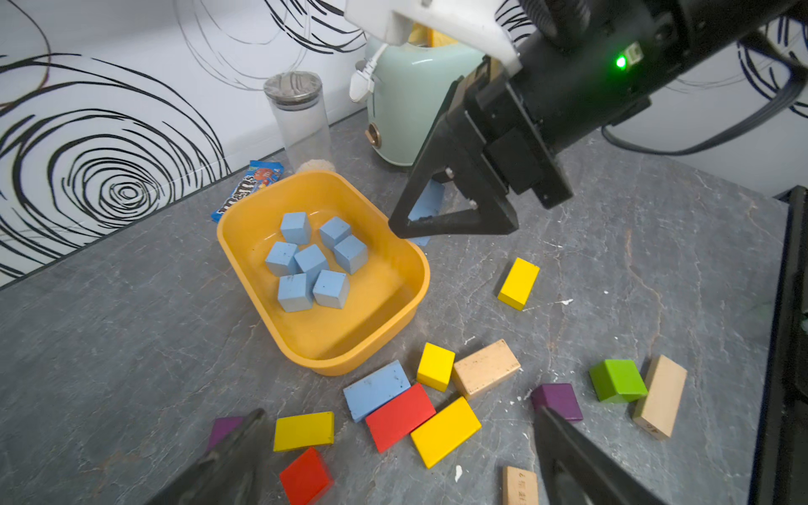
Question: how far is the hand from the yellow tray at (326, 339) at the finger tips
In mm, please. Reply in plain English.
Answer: About 236 millimeters from the yellow tray.

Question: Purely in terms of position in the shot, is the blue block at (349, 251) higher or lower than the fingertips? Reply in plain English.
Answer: The blue block at (349, 251) is higher in the shot.

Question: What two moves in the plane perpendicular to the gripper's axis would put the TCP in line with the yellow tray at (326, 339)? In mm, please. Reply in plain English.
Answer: It's 83 millimeters to the left and 132 millimeters down in the gripper's frame.

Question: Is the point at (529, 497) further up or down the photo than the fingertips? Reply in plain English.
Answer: The point at (529, 497) is further down in the photo.

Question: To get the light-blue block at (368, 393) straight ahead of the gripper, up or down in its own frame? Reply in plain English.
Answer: It's down in the gripper's frame.

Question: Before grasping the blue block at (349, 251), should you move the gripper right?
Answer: no

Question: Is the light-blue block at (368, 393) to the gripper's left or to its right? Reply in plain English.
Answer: It's left for the light-blue block at (368, 393).

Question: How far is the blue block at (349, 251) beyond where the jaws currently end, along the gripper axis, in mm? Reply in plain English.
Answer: 250 millimeters or so.

